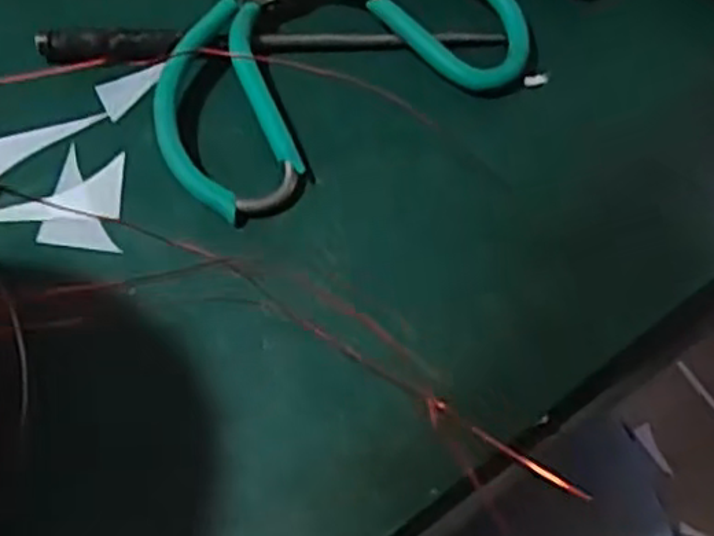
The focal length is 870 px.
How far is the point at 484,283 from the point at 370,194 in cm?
5.8

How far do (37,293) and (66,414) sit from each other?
1.85 inches

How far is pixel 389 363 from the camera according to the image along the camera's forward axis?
0.997 ft

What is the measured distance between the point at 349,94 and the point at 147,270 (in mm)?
113

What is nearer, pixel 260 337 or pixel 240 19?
pixel 260 337

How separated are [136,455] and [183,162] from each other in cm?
11.3

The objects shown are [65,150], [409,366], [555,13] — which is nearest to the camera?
[409,366]

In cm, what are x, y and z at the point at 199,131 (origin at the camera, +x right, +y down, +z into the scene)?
(-6.4, -5.6, 35.0)

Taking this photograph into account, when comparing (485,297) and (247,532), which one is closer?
(247,532)

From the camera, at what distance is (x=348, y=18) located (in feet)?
1.275

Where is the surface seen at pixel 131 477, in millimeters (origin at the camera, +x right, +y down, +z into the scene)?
(-74, 69, 281)

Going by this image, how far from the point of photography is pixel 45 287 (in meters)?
0.307

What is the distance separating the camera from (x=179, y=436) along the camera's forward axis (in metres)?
0.291

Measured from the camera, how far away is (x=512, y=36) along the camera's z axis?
372mm

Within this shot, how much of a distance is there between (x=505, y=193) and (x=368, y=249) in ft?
0.189

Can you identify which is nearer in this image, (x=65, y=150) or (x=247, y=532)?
(x=247, y=532)

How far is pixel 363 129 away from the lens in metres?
0.353

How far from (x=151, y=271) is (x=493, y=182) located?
135 millimetres

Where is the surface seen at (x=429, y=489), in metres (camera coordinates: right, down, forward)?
(0.023, 0.072, 0.282)

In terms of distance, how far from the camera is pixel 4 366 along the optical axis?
0.288 meters

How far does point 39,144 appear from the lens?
1.138 feet

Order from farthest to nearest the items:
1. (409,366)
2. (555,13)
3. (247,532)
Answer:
(555,13) > (409,366) > (247,532)

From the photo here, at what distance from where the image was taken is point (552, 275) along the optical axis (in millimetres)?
315
